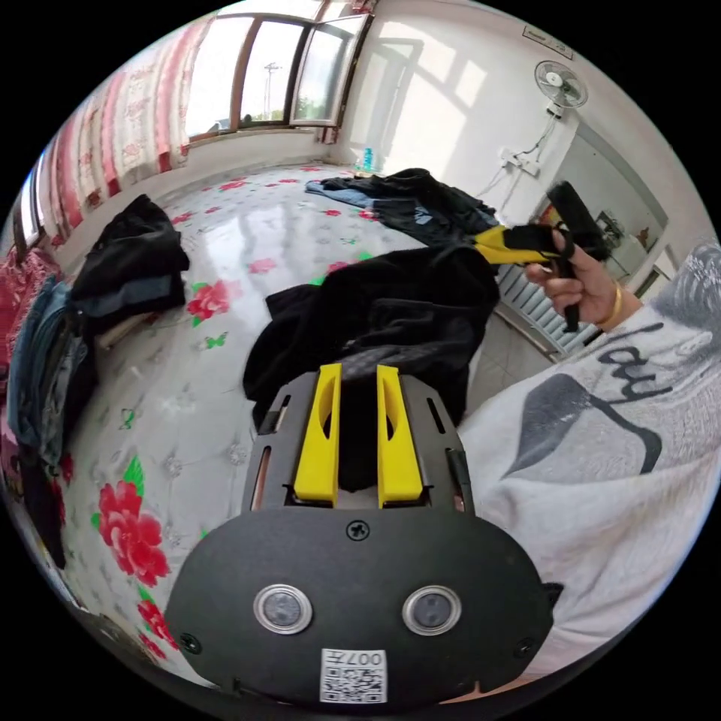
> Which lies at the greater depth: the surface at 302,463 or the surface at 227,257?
the surface at 227,257
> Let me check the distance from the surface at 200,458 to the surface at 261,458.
28.9 centimeters
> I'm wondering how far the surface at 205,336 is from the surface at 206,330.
1.4 centimeters
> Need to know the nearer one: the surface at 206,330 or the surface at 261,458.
the surface at 261,458
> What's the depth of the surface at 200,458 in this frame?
24.2 centimeters
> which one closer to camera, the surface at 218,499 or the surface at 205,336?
the surface at 218,499
